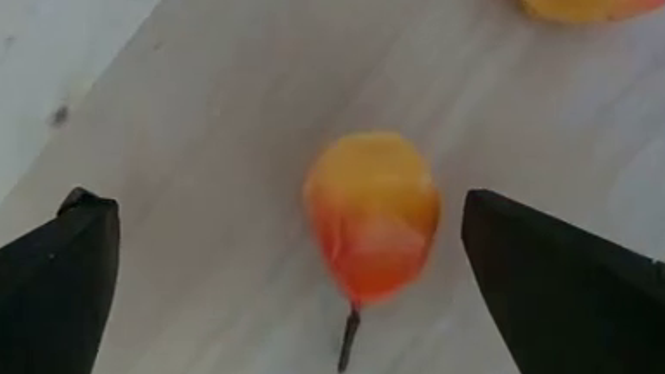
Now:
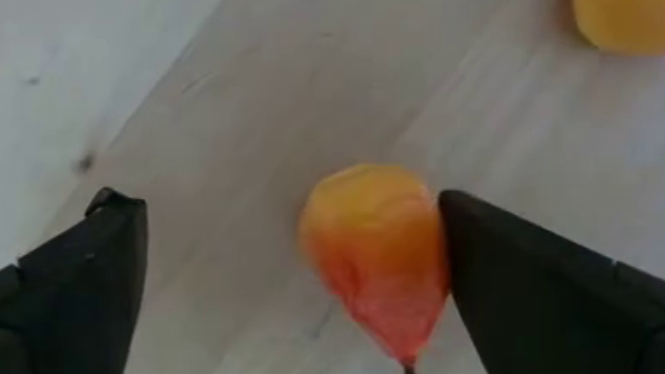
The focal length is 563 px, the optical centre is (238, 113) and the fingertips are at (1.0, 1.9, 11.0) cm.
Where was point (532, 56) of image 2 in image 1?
[478, 22]
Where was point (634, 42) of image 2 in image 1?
[569, 10]
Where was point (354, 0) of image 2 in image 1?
out of view
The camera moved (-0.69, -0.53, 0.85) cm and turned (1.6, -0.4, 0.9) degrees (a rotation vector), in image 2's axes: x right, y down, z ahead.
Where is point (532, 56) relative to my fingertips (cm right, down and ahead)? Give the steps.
Same point in image 1: (478, 22)
Lens distortion: small
Corrected for the turn = (478, 22) rotated by (-1.6, 0.4, -0.9) degrees = (480, 34)
Disparity in x = 480 - 532 = -52 px
Pixels from centre = 480 - 238 = 242 px
Depth = (focal length * move right - pixels from centre * move ahead) / disparity = (563 * (-0.69) - 242 * 0.85) / (-52) = (-388.47 - 205.7) / (-52) = -594.17 / (-52) = 11.4 cm
Right of the camera = (x - centre x) * depth / focal length = (532 - 238) * 11.4 / 563 = 6.0 cm
Down from the camera = (y - centre y) * depth / focal length = (56 - 113) * 11.4 / 563 = -1.2 cm
Offset = (right, down, depth) - fingertips = (6.0, -1.2, 11.4) - (1.0, 1.9, 11.0) = (5.0, -3.1, 0.4) cm
If I closed now, would that point be between the fingertips? no
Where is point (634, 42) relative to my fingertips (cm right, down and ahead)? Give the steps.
Same point in image 1: (569, 10)
Lens distortion: small
Corrected for the turn = (569, 10) rotated by (-1.6, 0.4, -0.9) degrees = (571, 21)
Disparity in x = 571 - 634 = -63 px
Pixels from centre = 571 - 238 = 333 px
Depth = (focal length * move right - pixels from centre * move ahead) / disparity = (563 * (-0.69) - 333 * 0.85) / (-63) = (-388.47 - 283.05) / (-63) = -671.52 / (-63) = 10.7 cm
Right of the camera = (x - centre x) * depth / focal length = (634 - 238) * 10.7 / 563 = 7.5 cm
Down from the camera = (y - centre y) * depth / focal length = (42 - 113) * 10.7 / 563 = -1.3 cm
Offset = (right, down, depth) - fingertips = (7.5, -1.3, 10.7) - (1.0, 1.9, 11.0) = (6.5, -3.2, -0.3) cm
If I closed now, would that point be between the fingertips? no
